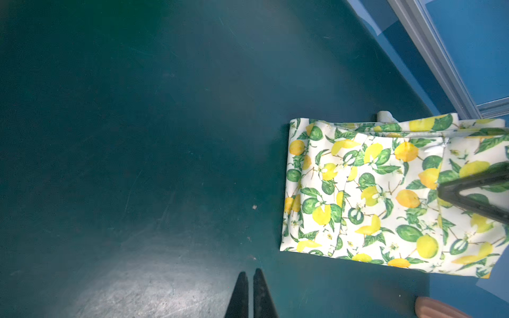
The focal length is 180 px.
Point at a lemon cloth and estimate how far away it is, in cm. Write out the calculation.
Position in the image: (364, 210)
Endpoints: (393, 265), (404, 122)
Size in the image = √((404 − 393)² + (265 − 122)²) = 143 px
Real size ≈ 16.8 cm
Distance = focal length × real size ÷ size in the image = 180 × 16.8 ÷ 143 = 21.1 cm
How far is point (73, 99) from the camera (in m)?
0.153
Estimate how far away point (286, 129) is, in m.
0.267
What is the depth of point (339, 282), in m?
0.303
